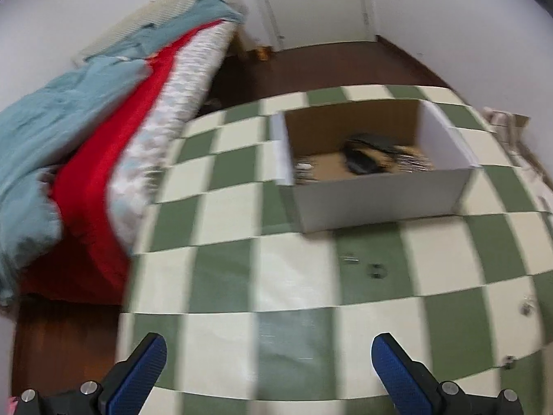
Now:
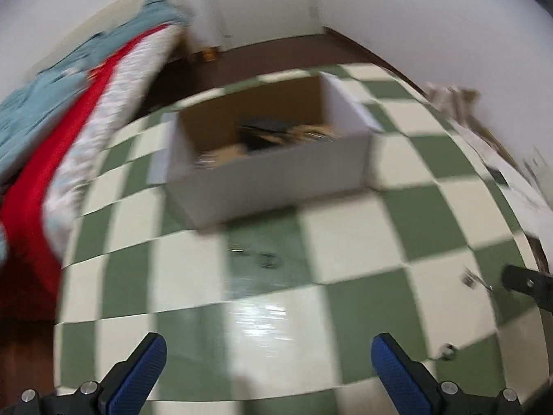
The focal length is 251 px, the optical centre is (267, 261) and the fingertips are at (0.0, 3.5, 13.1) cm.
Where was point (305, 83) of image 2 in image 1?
[405, 106]
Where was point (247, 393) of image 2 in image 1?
[352, 393]
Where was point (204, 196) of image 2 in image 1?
[324, 204]
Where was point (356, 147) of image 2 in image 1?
[457, 179]
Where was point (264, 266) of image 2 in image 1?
[372, 276]
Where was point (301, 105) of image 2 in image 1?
[397, 126]
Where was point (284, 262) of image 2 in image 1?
[389, 274]
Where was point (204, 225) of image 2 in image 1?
[313, 230]
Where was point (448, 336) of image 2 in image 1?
[511, 348]
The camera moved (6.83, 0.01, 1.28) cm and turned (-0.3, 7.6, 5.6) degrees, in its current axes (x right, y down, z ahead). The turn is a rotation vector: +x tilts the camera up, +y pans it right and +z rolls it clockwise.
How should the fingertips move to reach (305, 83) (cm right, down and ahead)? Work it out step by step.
In image 1: (405, 106)
Lens distortion: too large to triangulate
Depth by eye ≈ 22.0 cm
Right of the camera ≈ 4.1 cm
Down from the camera ≈ -19.2 cm
From the fingertips = (right, down, depth) − fingertips = (4.1, -19.2, 22.0) − (0.0, 3.5, 13.1) = (4.1, -22.7, 8.9) cm
Between the fingers? no
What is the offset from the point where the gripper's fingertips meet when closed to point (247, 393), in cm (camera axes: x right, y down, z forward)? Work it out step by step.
In image 1: (352, 393)
Lens distortion: too large to triangulate
Depth by eye ≈ 16.7 cm
Right of the camera ≈ -1.5 cm
Down from the camera ≈ 9.8 cm
From the fingertips = (right, down, depth) − fingertips = (-1.5, 9.8, 16.7) − (0.0, 3.5, 13.1) = (-1.5, 6.3, 3.6) cm
Between the fingers? no
